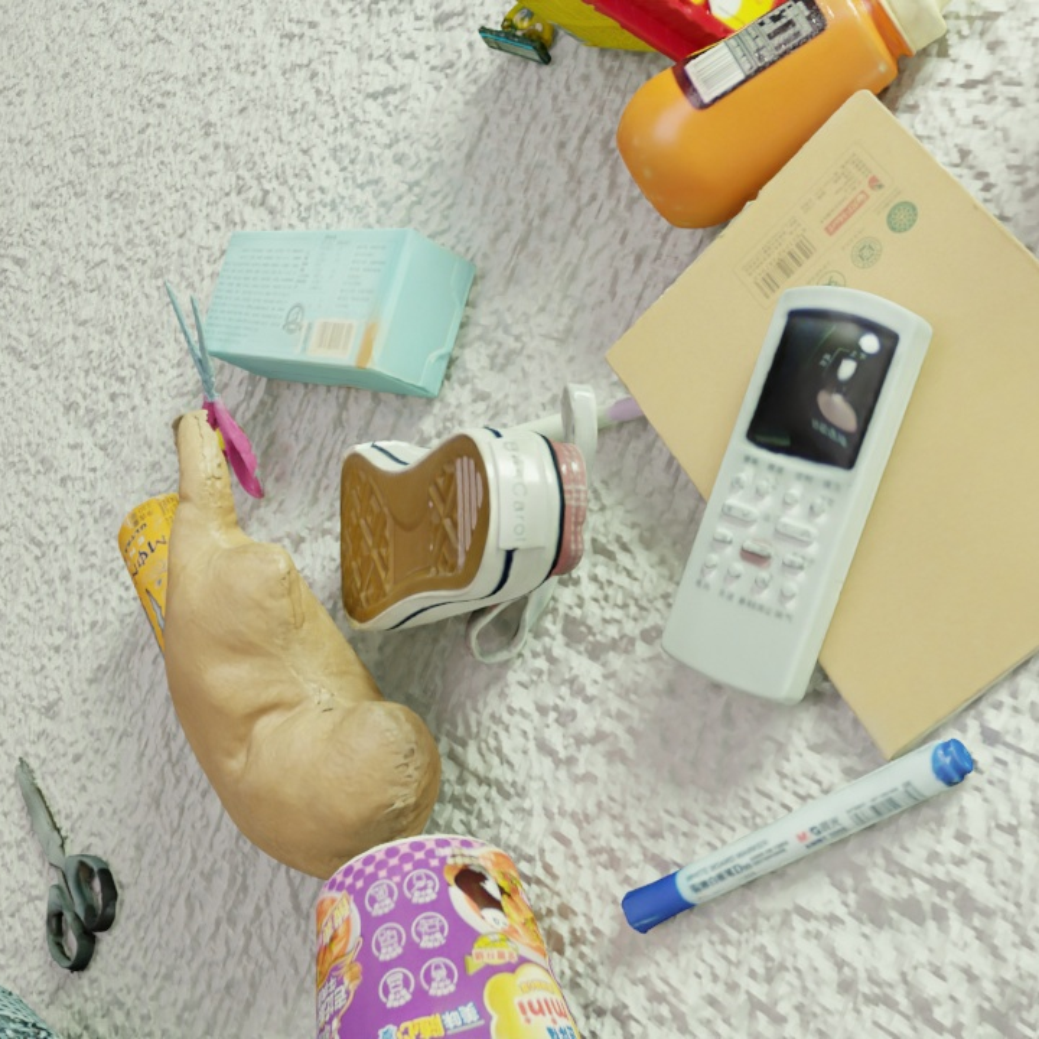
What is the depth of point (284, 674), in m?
0.565
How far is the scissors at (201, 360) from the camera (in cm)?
76.3
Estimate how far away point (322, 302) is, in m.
0.696
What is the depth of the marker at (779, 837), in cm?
47.3
